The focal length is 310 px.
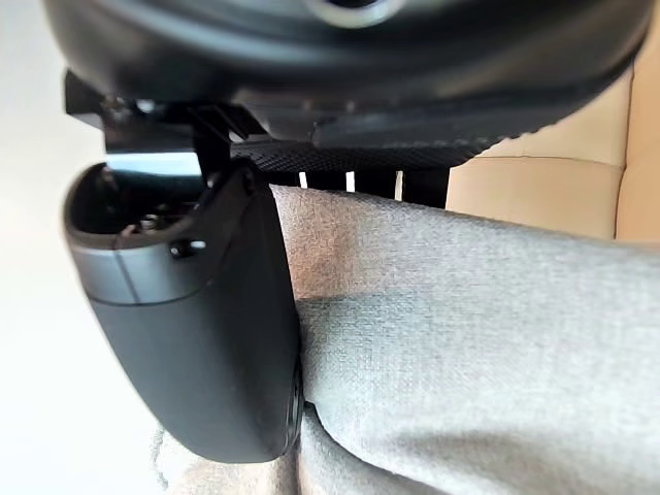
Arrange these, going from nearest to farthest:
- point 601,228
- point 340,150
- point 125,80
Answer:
point 125,80
point 340,150
point 601,228

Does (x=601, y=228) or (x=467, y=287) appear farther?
(x=601, y=228)

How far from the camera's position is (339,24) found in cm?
3.9

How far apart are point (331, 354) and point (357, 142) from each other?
5.2cm

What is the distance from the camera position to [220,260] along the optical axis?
0.052 meters

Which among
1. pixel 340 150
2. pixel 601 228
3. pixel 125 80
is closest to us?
pixel 125 80

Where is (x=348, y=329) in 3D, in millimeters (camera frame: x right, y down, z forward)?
(3, 19, 78)

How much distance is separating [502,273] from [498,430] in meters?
0.040

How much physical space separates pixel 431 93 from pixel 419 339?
0.055 m

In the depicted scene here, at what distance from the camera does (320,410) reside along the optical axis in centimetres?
8.6

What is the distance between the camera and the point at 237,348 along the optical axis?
59mm

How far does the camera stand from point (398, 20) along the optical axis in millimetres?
39

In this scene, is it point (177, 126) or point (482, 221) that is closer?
point (177, 126)

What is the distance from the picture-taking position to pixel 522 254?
0.078 metres

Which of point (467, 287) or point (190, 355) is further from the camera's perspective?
point (467, 287)

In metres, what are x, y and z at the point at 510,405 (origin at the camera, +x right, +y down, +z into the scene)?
(0.044, 0.039, 0.078)

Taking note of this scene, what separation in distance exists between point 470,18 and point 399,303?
57 mm

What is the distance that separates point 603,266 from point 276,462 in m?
0.101

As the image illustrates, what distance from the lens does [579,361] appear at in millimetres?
76

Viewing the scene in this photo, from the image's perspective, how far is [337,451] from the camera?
8.7 cm

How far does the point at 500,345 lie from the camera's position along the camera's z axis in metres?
0.078

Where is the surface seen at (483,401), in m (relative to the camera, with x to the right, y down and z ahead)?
(0.037, 0.038, 0.079)
